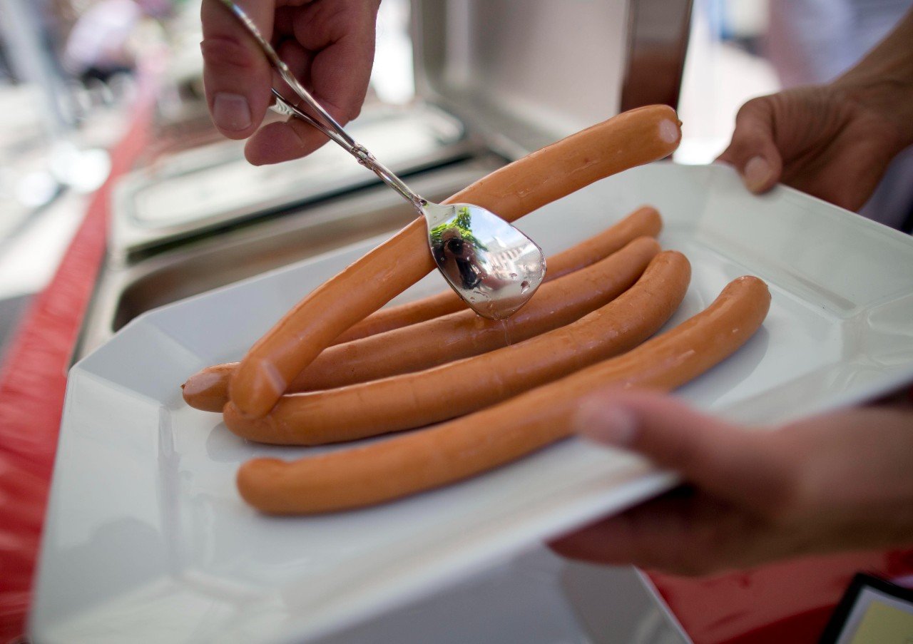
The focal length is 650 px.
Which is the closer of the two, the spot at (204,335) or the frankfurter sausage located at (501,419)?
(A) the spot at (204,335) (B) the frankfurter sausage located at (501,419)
B
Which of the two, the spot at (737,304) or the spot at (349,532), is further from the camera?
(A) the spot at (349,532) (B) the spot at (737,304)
B
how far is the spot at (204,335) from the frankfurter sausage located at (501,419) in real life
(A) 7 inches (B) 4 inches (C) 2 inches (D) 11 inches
A
